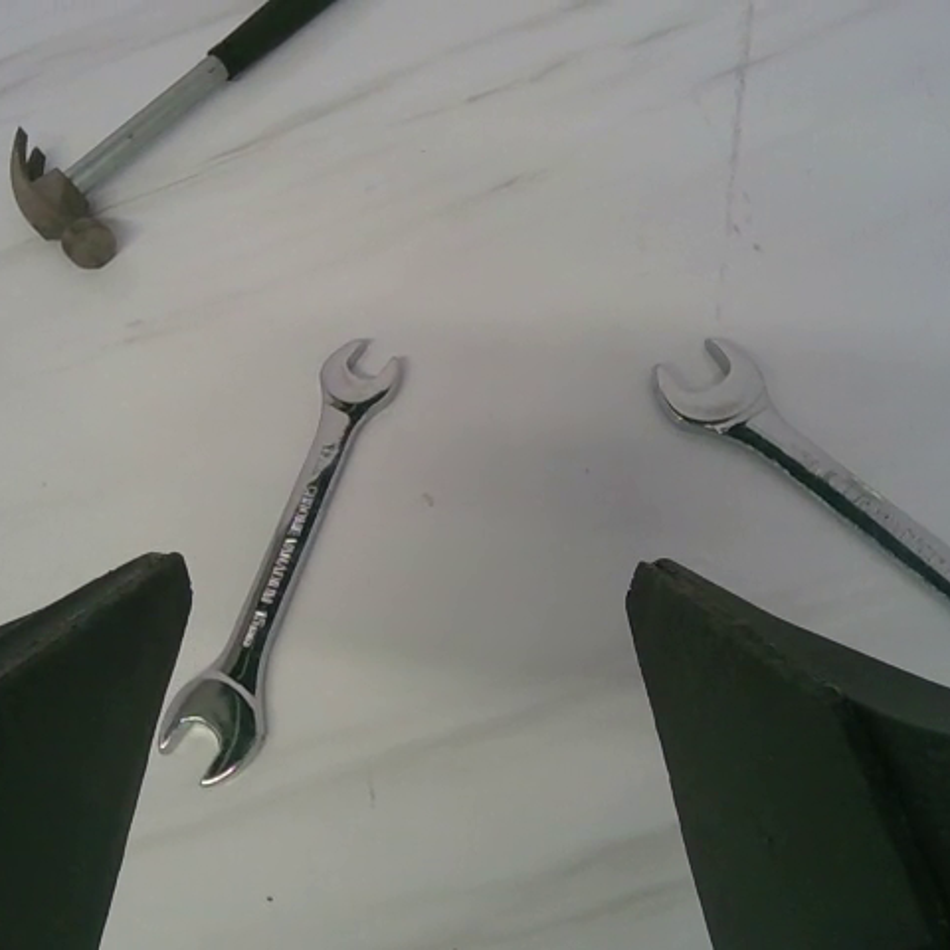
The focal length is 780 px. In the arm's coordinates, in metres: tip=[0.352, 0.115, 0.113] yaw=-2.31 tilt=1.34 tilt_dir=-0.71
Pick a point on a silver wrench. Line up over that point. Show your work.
Silver wrench: at (222, 701)
Going straight down, the gripper lands at: (450, 682)
Error right in the picture: about -0.070 m
Error up in the picture: about -0.005 m
Picture right, in the arm's axes = (cos(yaw), sin(yaw)) = (cos(-2.31), sin(-2.31)) = (-0.674, -0.739)
Picture up, in the arm's axes = (-sin(yaw), cos(yaw)) = (0.739, -0.674)
Move = error right * picture right + error up * picture up = -0.070 * (-0.674, -0.739) + (-0.005) * (0.739, -0.674) = (0.043, 0.055) m
Target = tip + move = (0.352, 0.115) + (0.043, 0.055) = (0.395, 0.170) m
Distance to move = sqrt(0.043^2 + 0.055^2) = 0.070 m
Lined up before moving (within 0.02 m)? 0.070 >= 0.02, so no
